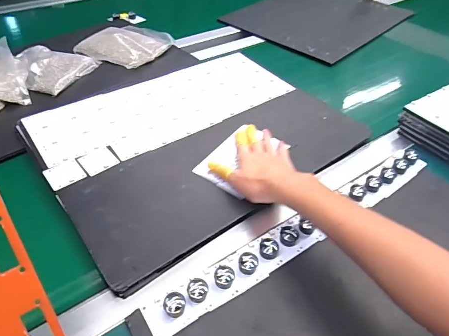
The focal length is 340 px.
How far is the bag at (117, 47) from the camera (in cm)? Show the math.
Edges: (73, 50), (173, 40)
Real size ≈ 23.1 cm
Size in pixels = √((173 − 73)² + (50 − 40)²) = 100 px
Distance from the camera = focal length × real size ÷ size in pixels = 340 × 23.1 ÷ 100 = 78.5 cm
